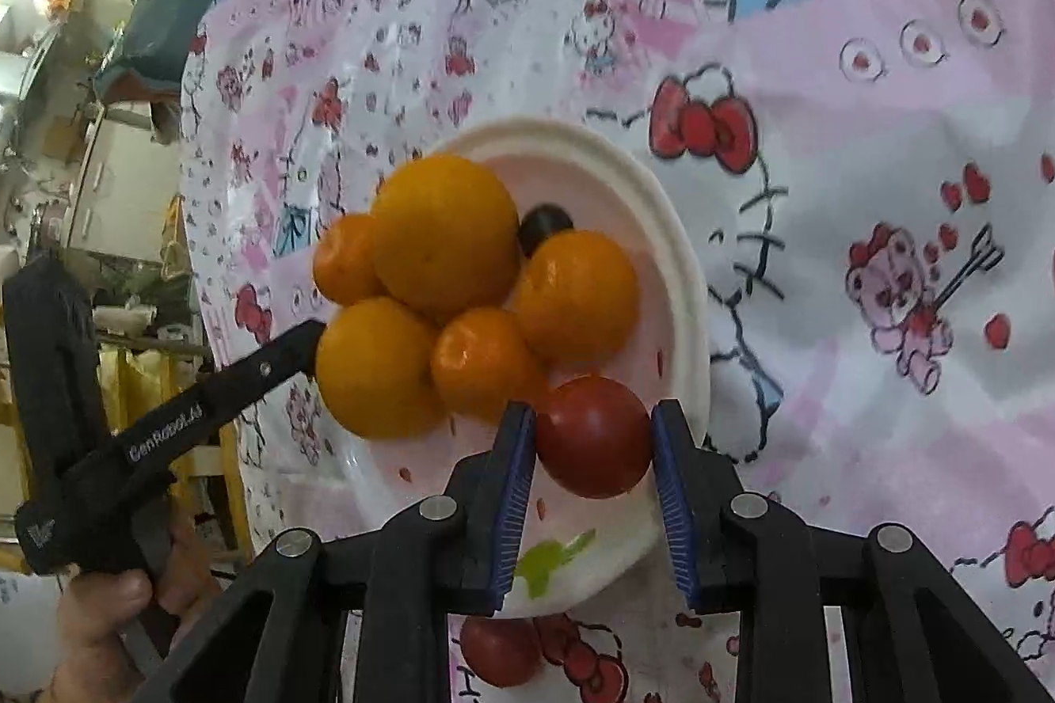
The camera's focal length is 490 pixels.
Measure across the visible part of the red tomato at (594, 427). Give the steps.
Physical size ≈ 3.2 cm
Endpoints: (594, 375), (594, 499)
Apparent size = 499 − 375 = 124 px
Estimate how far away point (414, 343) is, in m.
0.180
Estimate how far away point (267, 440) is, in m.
0.273
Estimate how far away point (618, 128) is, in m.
0.174
